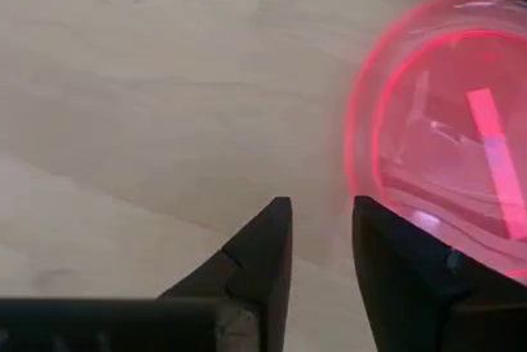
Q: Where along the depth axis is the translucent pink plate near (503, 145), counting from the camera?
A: approximately 19.4 centimeters
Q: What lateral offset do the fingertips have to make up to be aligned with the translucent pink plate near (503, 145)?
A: 9.4 centimeters to the right
